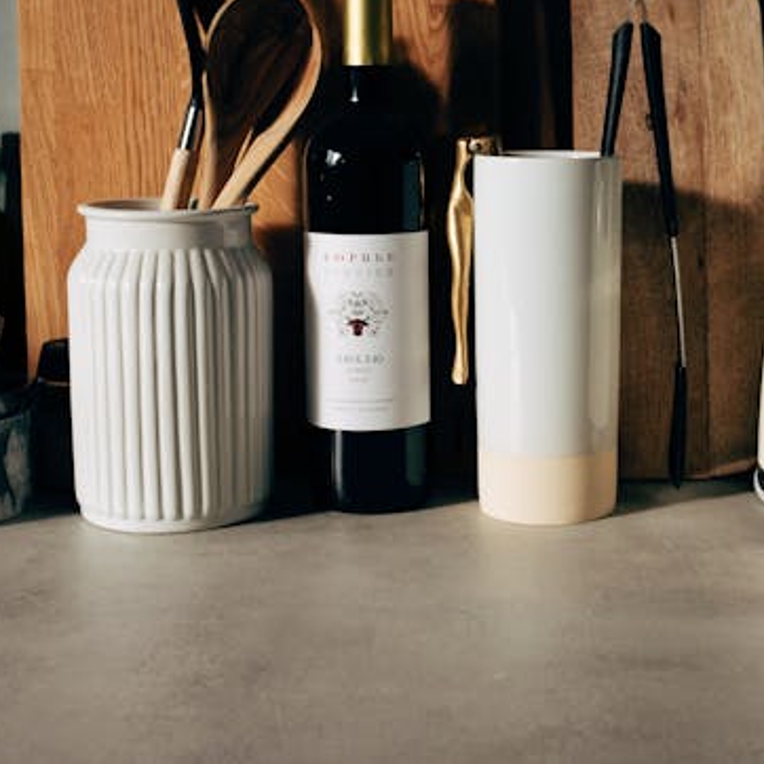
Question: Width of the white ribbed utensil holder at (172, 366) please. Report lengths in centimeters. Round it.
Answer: About 10 centimeters.

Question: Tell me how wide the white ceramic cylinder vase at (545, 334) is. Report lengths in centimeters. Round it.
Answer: About 8 centimeters.

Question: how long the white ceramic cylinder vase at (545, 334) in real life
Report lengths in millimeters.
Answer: About 201 millimeters.

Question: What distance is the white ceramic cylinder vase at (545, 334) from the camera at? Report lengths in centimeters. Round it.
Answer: About 118 centimeters.

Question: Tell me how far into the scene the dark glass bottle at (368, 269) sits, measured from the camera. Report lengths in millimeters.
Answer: About 1186 millimeters.

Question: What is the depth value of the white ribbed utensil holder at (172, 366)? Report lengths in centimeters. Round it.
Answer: About 116 centimeters.

